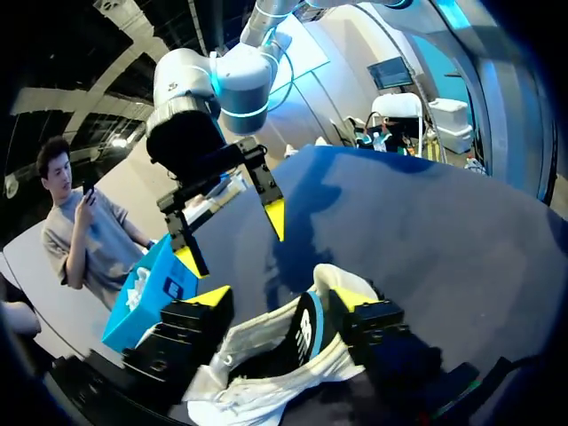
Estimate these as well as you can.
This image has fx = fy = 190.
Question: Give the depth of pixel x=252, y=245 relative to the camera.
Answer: 0.47 m

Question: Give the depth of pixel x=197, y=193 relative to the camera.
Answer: 0.20 m

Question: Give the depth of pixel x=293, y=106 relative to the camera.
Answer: 1.80 m

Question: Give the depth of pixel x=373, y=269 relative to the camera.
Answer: 0.23 m

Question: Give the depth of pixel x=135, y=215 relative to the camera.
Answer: 1.93 m

